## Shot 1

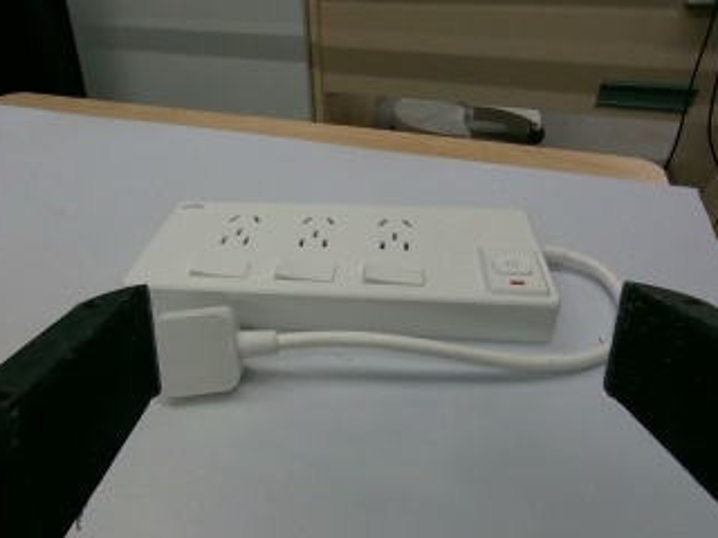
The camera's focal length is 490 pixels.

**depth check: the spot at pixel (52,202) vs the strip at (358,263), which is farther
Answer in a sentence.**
The spot at pixel (52,202) is the farther one.

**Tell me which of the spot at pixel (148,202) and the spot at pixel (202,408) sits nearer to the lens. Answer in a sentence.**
I'd say the spot at pixel (202,408).

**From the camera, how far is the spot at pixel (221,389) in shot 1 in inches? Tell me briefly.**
About 8.2 in.

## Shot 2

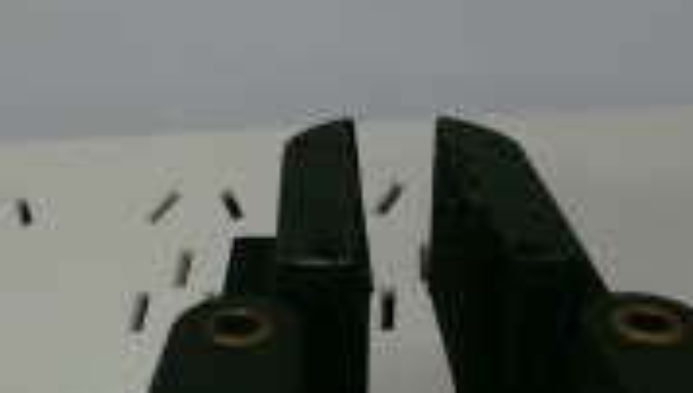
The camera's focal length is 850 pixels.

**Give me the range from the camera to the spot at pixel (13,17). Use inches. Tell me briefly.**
10.0 in.

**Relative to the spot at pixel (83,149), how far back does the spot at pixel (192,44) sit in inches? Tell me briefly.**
2.1 in farther.

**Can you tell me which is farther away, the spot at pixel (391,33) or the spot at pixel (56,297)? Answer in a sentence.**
The spot at pixel (391,33), it's more distant.

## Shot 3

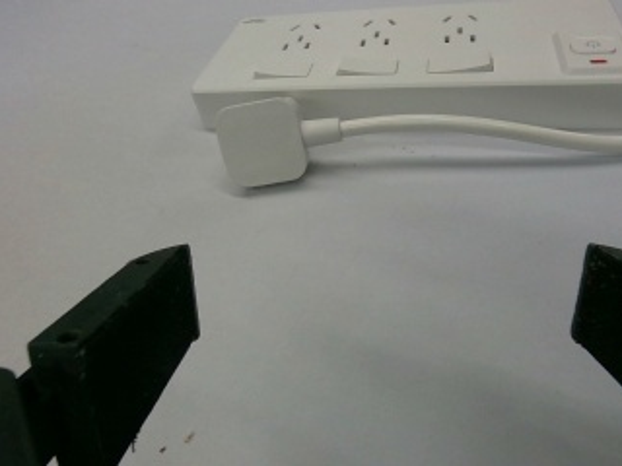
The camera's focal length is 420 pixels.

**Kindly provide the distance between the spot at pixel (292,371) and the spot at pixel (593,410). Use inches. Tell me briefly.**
About 3.5 in, straight-line.

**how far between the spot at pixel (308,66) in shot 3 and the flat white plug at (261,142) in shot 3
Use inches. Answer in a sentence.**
I'd say 2.3 in.

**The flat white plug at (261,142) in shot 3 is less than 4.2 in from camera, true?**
no

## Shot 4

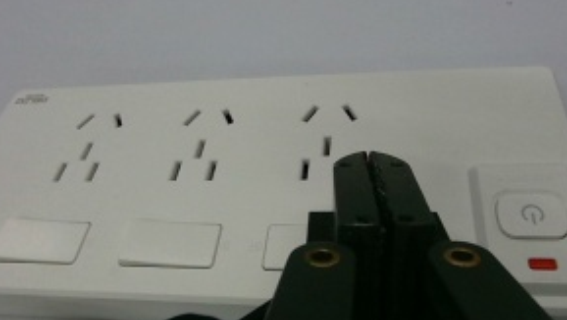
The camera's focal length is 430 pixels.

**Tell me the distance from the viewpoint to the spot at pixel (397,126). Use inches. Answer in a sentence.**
Its depth is about 5.4 in.

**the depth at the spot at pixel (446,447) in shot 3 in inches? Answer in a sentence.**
It's 4.4 in away.

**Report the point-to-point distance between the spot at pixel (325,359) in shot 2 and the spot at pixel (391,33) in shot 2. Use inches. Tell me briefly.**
Looks like 6.2 in.

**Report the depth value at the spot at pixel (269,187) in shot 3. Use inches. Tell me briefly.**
About 7.8 in from the camera.

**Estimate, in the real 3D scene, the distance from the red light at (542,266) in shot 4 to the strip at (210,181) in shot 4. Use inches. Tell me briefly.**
Estimated: 3.9 in.

